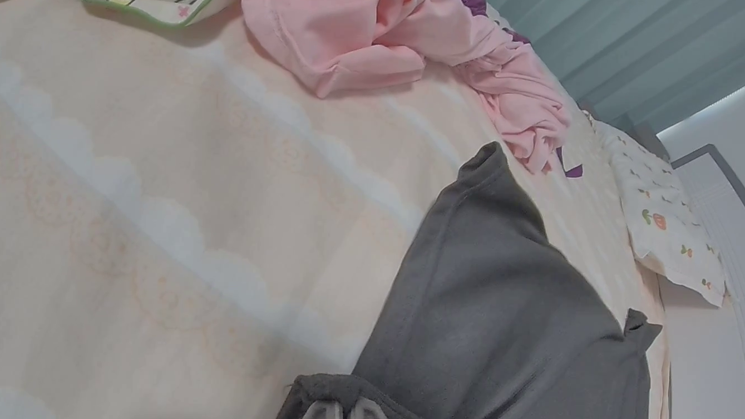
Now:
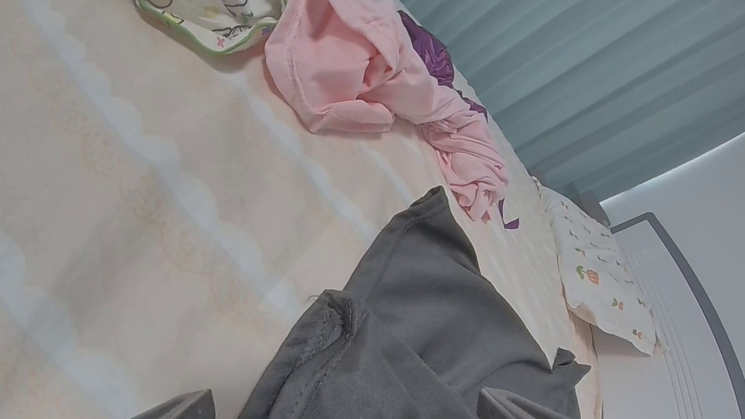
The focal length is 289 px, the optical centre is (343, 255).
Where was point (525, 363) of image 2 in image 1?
[601, 340]
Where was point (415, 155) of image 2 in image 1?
[457, 104]
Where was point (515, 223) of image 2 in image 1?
[578, 171]
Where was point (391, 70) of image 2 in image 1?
[412, 0]
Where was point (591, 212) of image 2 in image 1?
[650, 147]
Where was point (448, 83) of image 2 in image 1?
[482, 13]
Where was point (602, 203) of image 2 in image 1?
[659, 135]
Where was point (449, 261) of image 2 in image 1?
[513, 234]
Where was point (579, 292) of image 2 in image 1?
[646, 239]
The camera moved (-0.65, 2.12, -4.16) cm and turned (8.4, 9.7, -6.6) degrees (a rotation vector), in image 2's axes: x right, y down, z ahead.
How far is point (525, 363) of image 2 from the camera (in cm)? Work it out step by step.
In image 1: (601, 340)
Lens distortion: too large to triangulate
Depth: about 28.6 cm
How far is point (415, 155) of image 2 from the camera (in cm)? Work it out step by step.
In image 1: (457, 104)
Lens distortion: too large to triangulate
Depth: about 29.6 cm
